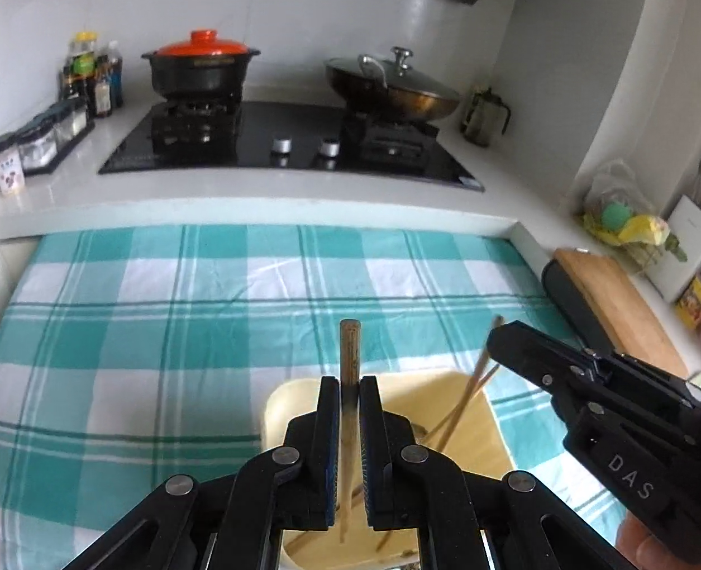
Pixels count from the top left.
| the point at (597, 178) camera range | 669 millimeters |
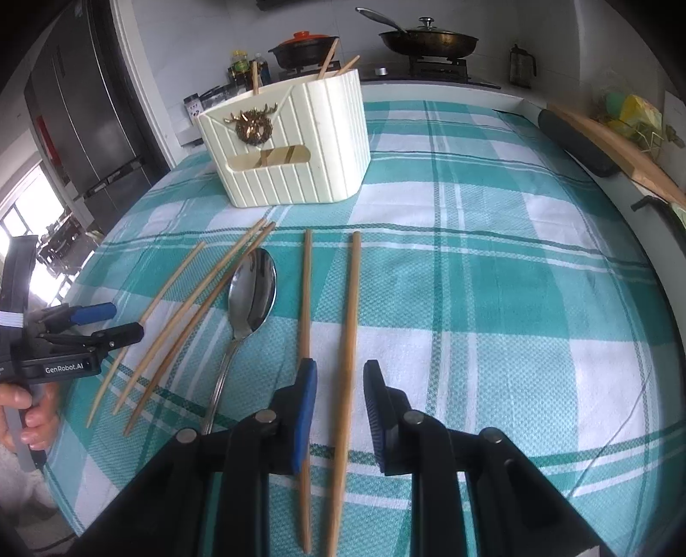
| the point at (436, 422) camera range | 73 millimeters |
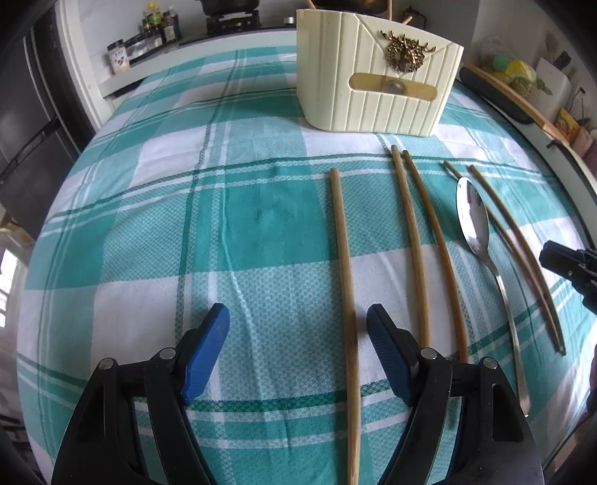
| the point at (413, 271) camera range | 135 millimeters |
